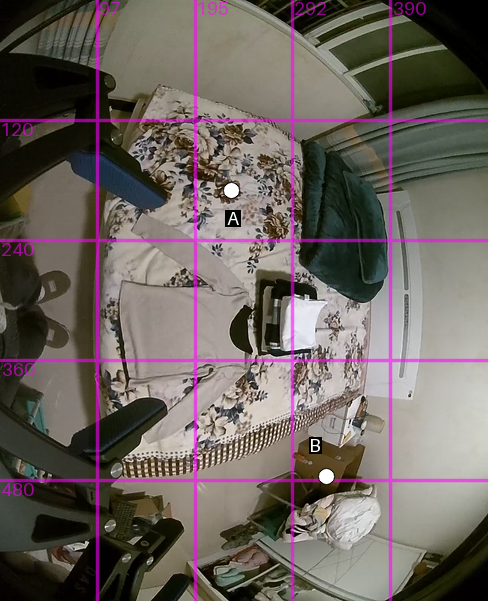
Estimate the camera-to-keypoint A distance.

33.7 in

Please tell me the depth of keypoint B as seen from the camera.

59.7 in

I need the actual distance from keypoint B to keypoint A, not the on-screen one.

90.2 in

